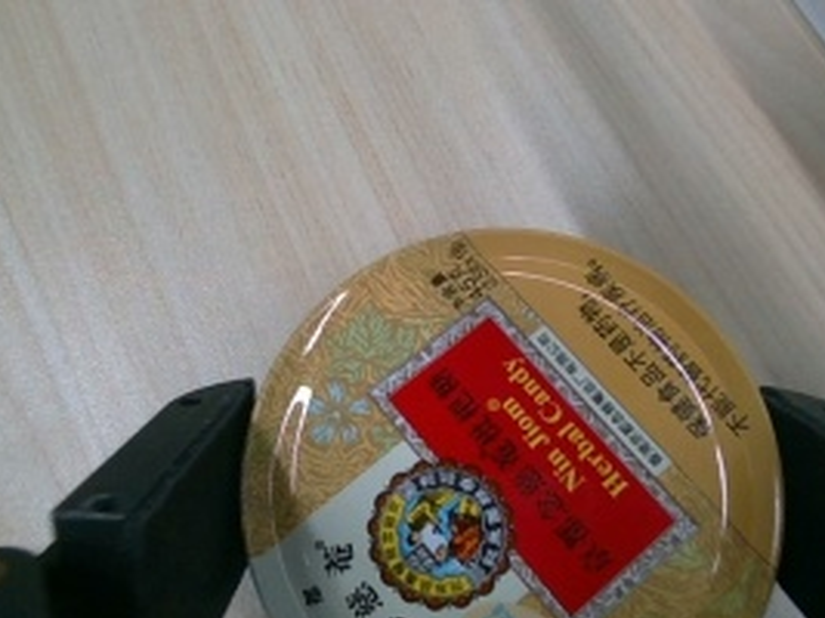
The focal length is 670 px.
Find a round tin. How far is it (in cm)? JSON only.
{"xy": [514, 486], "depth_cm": 8.7}
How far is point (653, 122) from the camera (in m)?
0.127
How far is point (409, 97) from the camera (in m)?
0.129
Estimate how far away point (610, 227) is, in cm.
12.1
